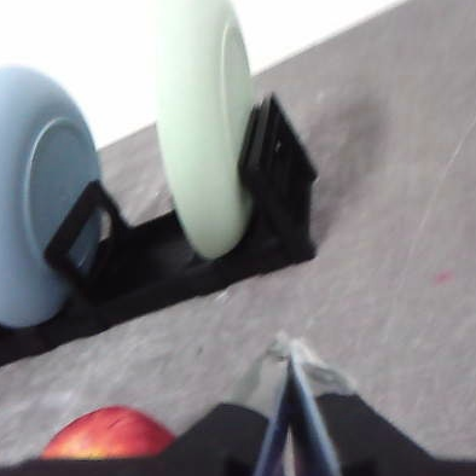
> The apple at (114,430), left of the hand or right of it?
left
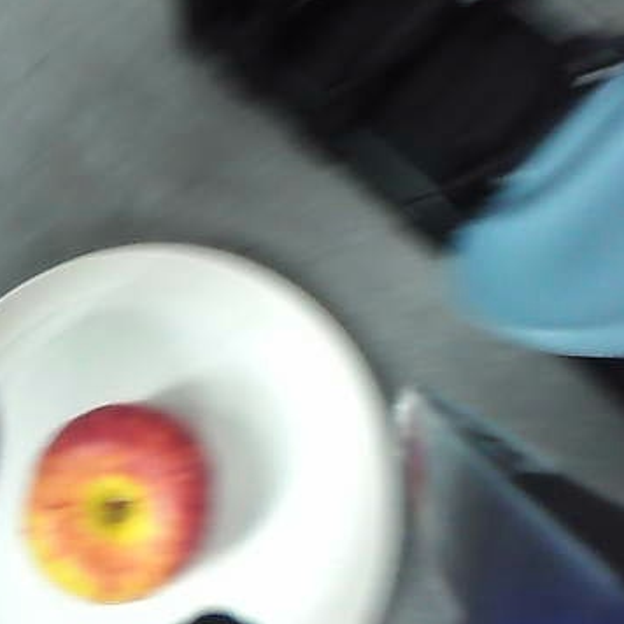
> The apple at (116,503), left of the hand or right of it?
left
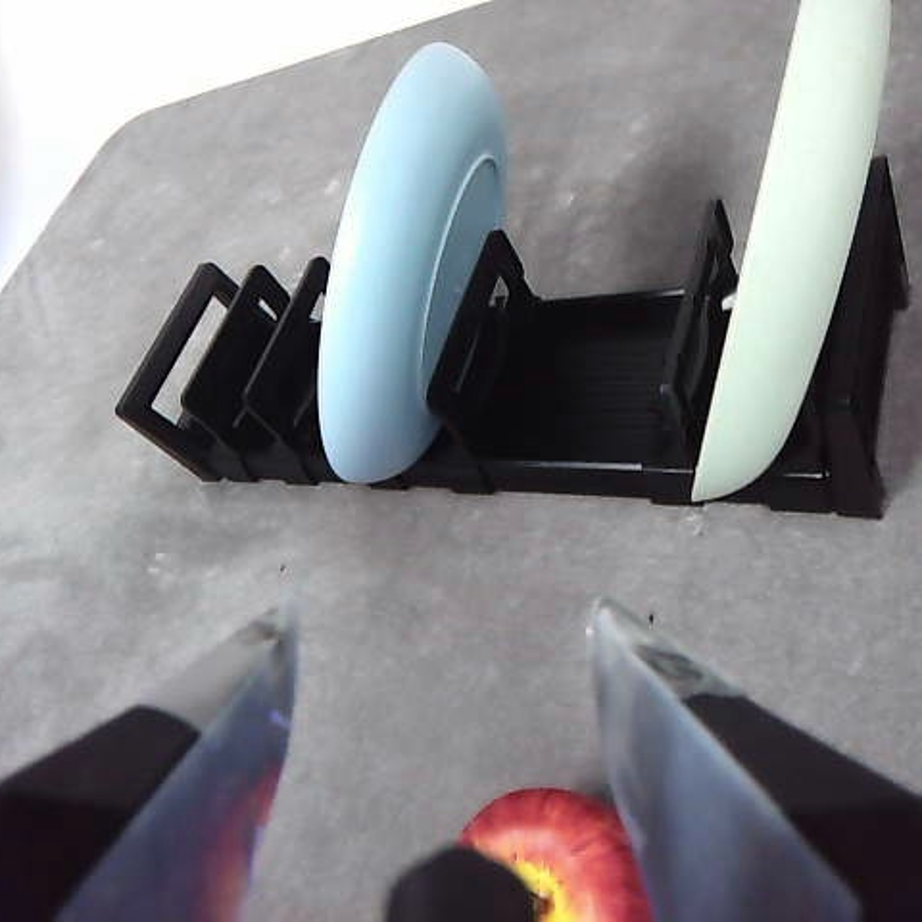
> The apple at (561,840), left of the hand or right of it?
right
